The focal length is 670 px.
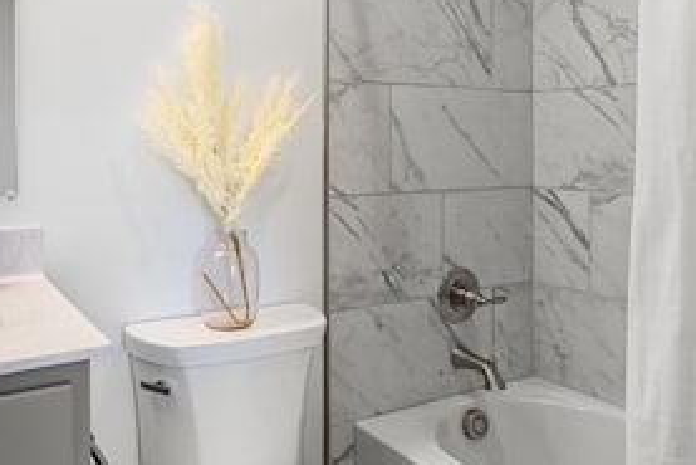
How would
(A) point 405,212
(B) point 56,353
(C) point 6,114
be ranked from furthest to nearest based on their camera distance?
(A) point 405,212 > (C) point 6,114 > (B) point 56,353

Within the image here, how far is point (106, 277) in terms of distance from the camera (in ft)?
5.09

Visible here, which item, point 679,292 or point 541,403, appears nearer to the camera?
point 679,292

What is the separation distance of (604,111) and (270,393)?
1306 millimetres

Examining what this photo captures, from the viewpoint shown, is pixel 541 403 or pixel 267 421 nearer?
pixel 267 421

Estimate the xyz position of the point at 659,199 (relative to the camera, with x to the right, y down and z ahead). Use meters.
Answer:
(0.44, -0.06, 1.02)

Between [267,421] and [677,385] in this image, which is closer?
[677,385]

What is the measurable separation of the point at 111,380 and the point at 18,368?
26.3 inches

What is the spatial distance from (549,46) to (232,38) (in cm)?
112

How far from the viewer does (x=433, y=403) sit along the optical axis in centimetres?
216

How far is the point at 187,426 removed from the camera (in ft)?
4.93

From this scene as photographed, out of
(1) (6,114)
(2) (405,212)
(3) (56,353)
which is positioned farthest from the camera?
(2) (405,212)

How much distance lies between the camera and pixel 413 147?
2.03 m

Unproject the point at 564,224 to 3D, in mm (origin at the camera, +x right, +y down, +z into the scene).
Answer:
(679, -45, 2273)

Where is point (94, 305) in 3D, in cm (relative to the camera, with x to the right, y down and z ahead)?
(-59, 16, 155)

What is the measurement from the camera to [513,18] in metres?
2.22

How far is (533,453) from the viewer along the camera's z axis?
2251mm

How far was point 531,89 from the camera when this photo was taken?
90.6 inches

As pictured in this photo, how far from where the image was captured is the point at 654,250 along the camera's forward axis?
1033mm

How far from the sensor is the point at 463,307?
2.16m

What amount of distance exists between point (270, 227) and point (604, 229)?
104cm

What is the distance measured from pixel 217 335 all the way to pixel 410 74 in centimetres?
97

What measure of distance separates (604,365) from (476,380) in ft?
1.24
